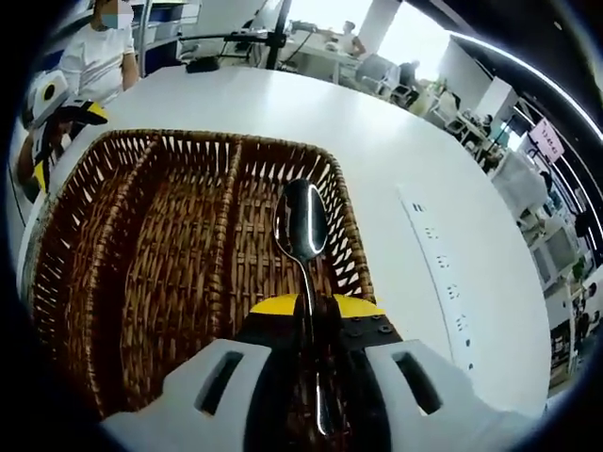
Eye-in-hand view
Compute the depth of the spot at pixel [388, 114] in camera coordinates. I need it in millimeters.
The estimated depth of the spot at pixel [388, 114] from the camera is 498 millimetres.
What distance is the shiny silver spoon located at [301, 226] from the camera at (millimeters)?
Judging by eye, the shiny silver spoon located at [301, 226] is 150 millimetres from the camera.
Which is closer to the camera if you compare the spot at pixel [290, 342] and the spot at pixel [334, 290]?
Comparing the spot at pixel [290, 342] and the spot at pixel [334, 290], the smaller distance from the camera belongs to the spot at pixel [290, 342].
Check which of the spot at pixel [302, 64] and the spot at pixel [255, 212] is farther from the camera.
Seen from the camera, of the spot at pixel [302, 64] and the spot at pixel [255, 212] the further one is the spot at pixel [302, 64].
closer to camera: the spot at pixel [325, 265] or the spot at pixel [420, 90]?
Weighing the spot at pixel [325, 265] against the spot at pixel [420, 90] for camera distance, the nearer is the spot at pixel [325, 265].
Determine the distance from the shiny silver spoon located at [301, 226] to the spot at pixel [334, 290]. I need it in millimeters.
Going straight from the shiny silver spoon located at [301, 226] to the spot at pixel [334, 290] covers 56 millimetres.
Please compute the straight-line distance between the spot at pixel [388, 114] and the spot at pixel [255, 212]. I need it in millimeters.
The real-world distance between the spot at pixel [388, 114] and the spot at pixel [255, 212] is approximately 506 millimetres.
